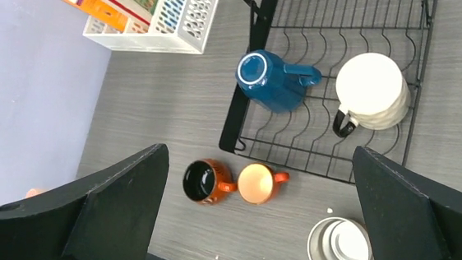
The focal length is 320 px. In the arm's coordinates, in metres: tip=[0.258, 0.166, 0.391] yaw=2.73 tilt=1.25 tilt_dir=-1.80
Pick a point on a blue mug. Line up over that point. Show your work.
Blue mug: at (271, 82)
Going straight down, the gripper lands at: (386, 200)
Error right in the picture: about -0.119 m
Error up in the picture: about 0.157 m
Picture right, in the arm's axes = (cos(yaw), sin(yaw)) = (cos(2.73), sin(2.73)) = (-0.916, 0.400)
Picture up, in the arm's axes = (-sin(yaw), cos(yaw)) = (-0.400, -0.916)
Move = error right * picture right + error up * picture up = -0.119 * (-0.916, 0.400) + 0.157 * (-0.400, -0.916) = (0.046, -0.191) m
Goal = tip + move = (0.258, 0.166) + (0.046, -0.191) = (0.304, -0.025) m
Length of the move = sqrt(0.046^2 + (-0.191)^2) = 0.196 m
Lined up to begin with (within 0.02 m)? 0.196 >= 0.02, so no
